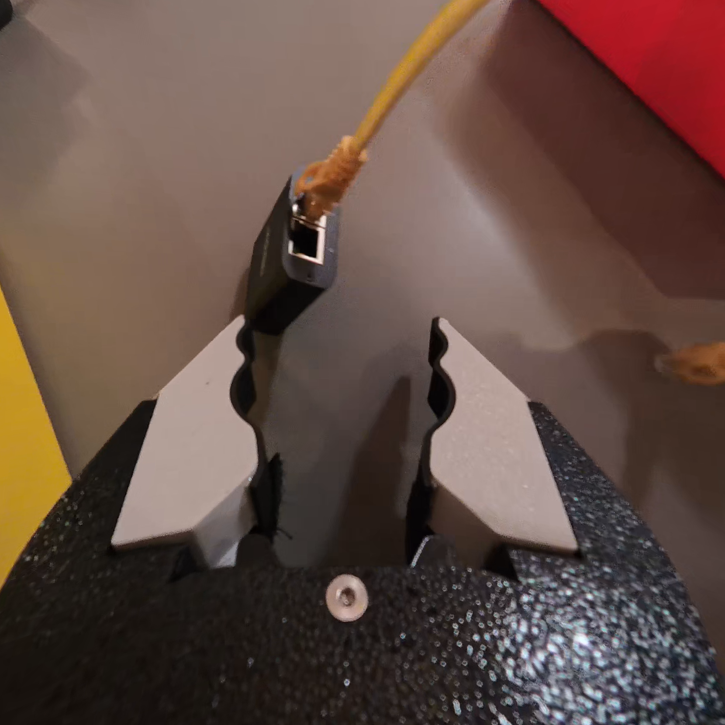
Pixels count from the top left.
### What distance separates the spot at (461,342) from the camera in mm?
117

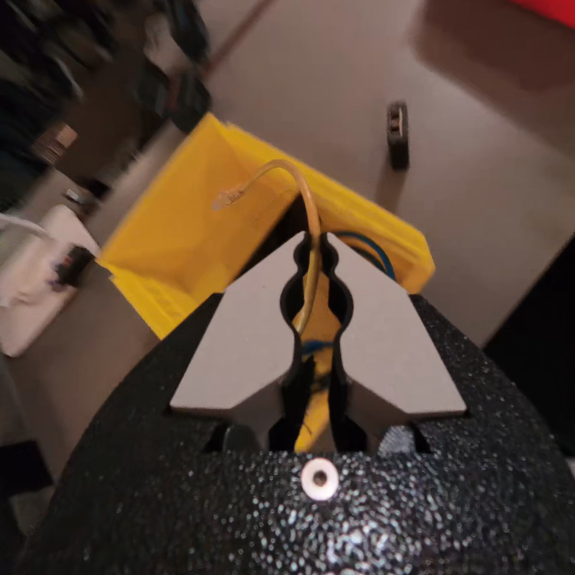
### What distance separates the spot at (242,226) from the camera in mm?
424

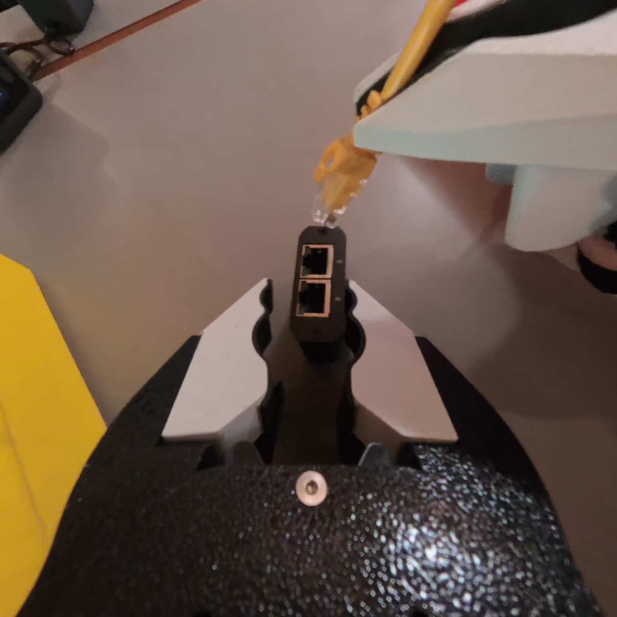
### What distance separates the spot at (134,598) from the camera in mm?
38

